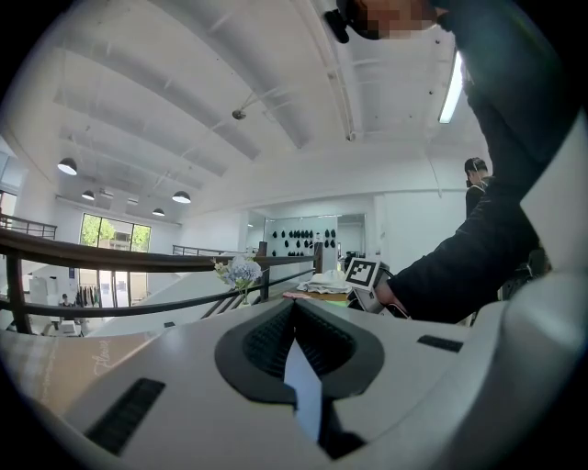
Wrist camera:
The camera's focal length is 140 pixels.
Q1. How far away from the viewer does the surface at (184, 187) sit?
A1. Approximately 14.8 feet.

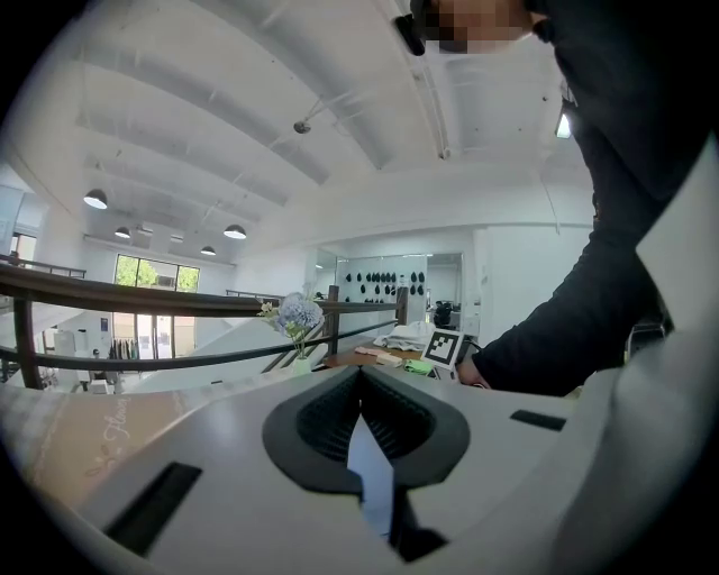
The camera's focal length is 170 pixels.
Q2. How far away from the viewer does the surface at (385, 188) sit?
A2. Approximately 9.3 feet.

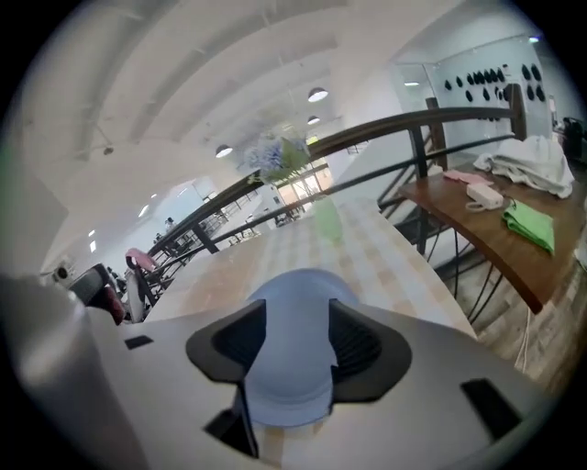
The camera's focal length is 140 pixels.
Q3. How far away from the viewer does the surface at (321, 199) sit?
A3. Approximately 1.1 feet.

